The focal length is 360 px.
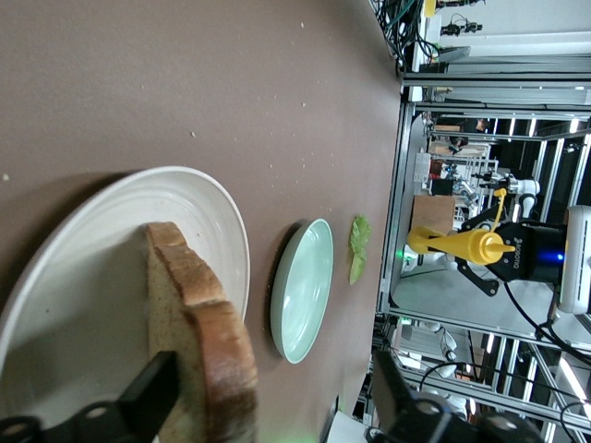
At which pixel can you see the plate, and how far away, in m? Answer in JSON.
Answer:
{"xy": [199, 198], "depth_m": 0.251}

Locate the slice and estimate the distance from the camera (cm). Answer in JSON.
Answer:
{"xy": [199, 342], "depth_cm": 12.4}

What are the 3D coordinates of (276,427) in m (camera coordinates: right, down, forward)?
(-0.033, 0.296, 0.519)

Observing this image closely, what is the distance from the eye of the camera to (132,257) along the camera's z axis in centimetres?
21.0

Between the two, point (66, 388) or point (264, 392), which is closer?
point (66, 388)

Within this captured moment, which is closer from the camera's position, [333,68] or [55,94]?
[55,94]

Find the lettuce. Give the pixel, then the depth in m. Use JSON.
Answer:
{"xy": [358, 249], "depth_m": 0.845}

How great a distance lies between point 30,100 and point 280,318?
0.327 m

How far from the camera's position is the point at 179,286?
0.147m

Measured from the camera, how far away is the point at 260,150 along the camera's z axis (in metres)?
0.357

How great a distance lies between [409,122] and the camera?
1.895 metres

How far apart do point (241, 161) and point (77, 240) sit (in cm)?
17.8

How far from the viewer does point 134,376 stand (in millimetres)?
224

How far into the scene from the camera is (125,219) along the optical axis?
0.651ft

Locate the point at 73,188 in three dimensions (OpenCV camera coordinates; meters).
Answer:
(-0.112, -0.018, 0.177)

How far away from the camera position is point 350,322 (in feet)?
3.200

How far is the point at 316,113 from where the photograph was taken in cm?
49.4

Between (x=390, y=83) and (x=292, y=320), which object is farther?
(x=390, y=83)

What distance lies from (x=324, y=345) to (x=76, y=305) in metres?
0.609

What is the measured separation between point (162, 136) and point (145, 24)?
64 millimetres
